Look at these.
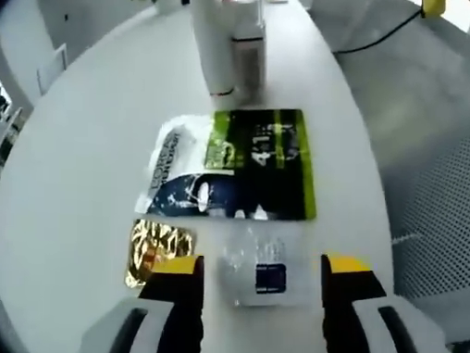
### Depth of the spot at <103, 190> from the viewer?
The spot at <103, 190> sits about 18.8cm away.

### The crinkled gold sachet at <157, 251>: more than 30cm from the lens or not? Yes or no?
no

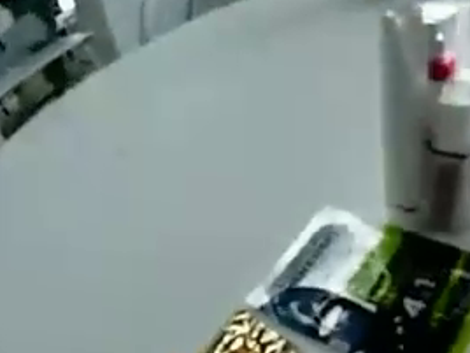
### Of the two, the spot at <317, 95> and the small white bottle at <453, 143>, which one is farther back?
The more distant is the spot at <317, 95>.

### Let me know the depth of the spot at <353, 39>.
That's 65.6cm.

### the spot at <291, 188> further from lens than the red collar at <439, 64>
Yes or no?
yes

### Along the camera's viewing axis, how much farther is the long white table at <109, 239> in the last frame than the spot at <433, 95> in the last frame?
Around 18.8cm deeper.

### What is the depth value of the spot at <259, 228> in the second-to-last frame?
Close to 14.7cm.

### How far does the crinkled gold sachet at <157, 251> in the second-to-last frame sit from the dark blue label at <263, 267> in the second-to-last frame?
Approximately 8.8cm.

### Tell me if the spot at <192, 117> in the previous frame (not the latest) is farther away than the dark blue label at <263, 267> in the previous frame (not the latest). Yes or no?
yes

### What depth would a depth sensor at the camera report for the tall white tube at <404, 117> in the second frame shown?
20.8cm or so.

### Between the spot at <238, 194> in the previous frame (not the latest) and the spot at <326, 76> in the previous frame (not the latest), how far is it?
Around 20.8cm, point to point.

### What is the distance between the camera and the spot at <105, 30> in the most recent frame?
Estimated at 248.5cm.

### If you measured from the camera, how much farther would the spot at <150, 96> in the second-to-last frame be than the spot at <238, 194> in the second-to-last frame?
by 9.7cm

